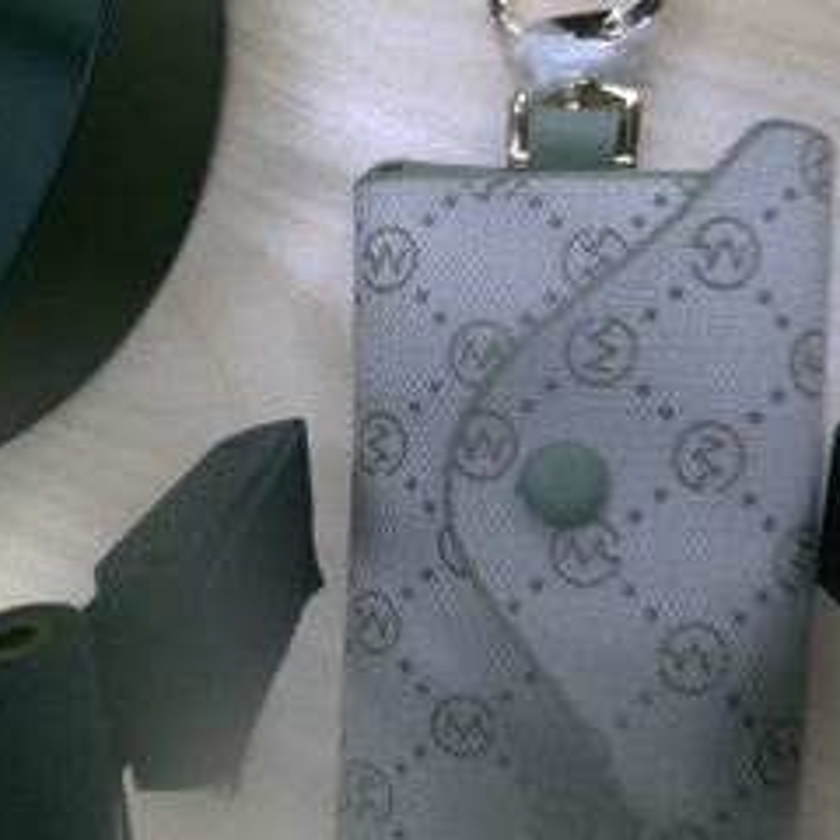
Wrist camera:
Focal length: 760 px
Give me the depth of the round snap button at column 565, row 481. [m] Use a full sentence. The distance from the camera to the round snap button at column 565, row 481 is 0.090 metres.
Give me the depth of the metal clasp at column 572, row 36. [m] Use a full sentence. The distance from the camera to the metal clasp at column 572, row 36 is 0.106 metres.
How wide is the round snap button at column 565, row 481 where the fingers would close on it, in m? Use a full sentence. The real width of the round snap button at column 565, row 481 is roughly 0.010 metres.
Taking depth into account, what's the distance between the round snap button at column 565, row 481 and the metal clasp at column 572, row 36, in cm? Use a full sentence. Taking depth into account, the round snap button at column 565, row 481 and the metal clasp at column 572, row 36 are 6.3 centimetres apart.
